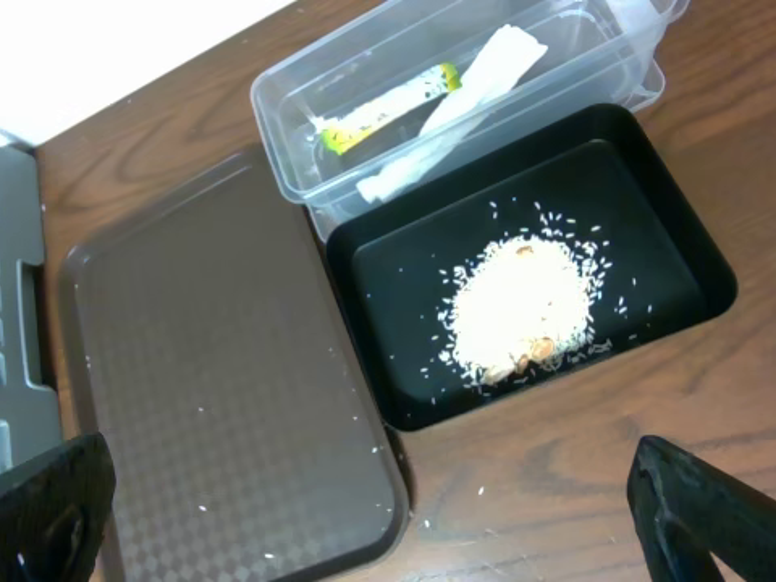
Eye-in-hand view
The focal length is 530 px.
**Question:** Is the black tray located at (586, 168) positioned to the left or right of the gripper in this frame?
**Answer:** right

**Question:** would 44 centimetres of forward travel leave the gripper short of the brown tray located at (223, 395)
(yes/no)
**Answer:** No

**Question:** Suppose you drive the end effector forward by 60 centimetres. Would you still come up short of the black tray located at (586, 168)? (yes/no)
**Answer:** No

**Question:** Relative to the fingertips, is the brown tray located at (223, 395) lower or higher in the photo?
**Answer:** Higher

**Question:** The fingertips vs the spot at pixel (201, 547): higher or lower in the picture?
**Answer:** Higher

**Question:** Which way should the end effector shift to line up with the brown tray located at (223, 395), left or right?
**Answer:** left

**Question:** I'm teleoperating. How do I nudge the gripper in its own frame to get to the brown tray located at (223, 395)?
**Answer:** Left by 13.5 centimetres, then down by 22.8 centimetres, then forward by 33.8 centimetres

